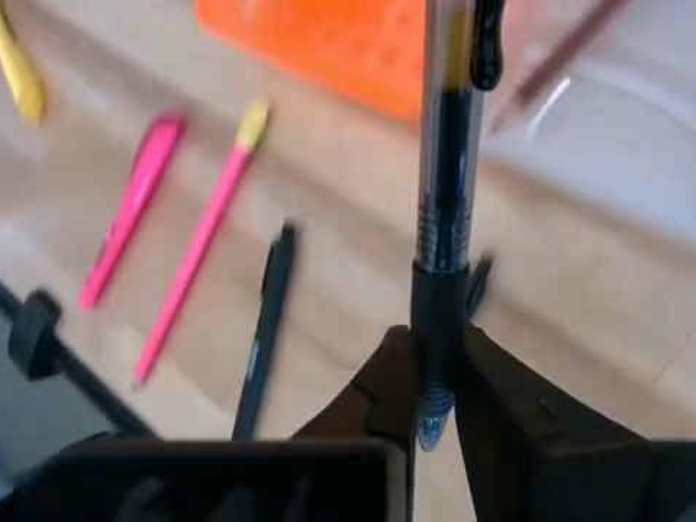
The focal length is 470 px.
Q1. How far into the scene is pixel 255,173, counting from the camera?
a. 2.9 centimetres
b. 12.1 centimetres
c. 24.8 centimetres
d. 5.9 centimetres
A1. c. 24.8 centimetres

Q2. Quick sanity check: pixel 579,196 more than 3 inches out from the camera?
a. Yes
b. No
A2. a. Yes

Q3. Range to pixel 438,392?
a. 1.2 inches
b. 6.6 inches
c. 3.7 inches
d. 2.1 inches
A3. c. 3.7 inches

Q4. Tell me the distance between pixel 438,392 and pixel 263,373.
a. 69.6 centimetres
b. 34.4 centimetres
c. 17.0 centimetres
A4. c. 17.0 centimetres

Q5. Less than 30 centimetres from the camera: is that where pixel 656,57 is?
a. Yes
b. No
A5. a. Yes

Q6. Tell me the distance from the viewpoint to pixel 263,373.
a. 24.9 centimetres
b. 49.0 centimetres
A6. a. 24.9 centimetres

